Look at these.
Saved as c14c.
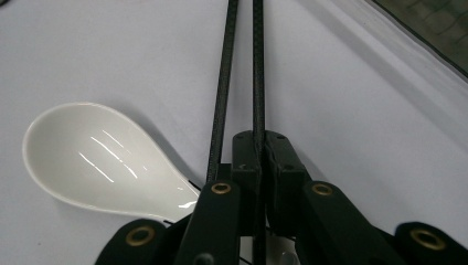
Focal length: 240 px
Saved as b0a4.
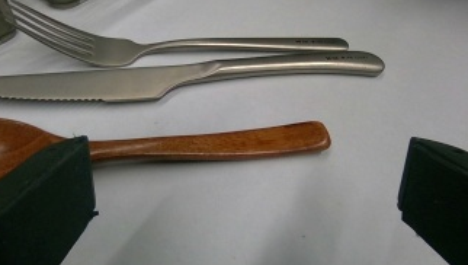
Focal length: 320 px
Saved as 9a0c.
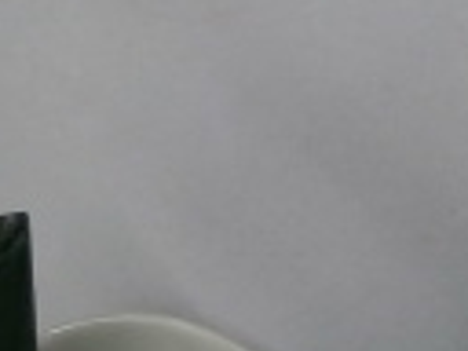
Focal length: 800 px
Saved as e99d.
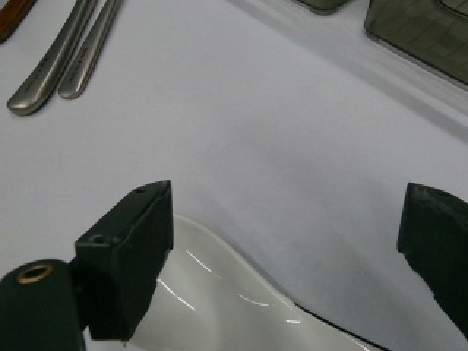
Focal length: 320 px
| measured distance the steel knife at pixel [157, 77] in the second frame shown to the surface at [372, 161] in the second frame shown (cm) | 11.2 |
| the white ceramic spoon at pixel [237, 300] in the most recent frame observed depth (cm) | 11.2 |
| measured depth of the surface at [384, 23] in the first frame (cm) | 13.3 |
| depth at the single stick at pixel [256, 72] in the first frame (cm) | 12.2 |
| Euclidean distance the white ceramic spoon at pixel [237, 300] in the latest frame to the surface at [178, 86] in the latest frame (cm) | 11.7 |
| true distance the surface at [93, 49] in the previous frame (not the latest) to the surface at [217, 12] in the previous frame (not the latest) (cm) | 2.7 |
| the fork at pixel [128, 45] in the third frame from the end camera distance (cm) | 17.2 |
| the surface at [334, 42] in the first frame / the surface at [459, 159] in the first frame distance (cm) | 8.1 |
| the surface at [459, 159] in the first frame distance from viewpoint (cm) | 10.7 |
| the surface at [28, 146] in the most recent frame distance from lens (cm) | 16.5 |
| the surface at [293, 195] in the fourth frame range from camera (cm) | 13.3 |
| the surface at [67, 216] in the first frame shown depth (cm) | 10.8 |
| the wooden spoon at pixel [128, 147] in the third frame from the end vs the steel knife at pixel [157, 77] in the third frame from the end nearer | wooden spoon |
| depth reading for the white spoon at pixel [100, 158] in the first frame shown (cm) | 10.6 |
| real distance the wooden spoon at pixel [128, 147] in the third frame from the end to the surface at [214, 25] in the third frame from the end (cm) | 11.1 |
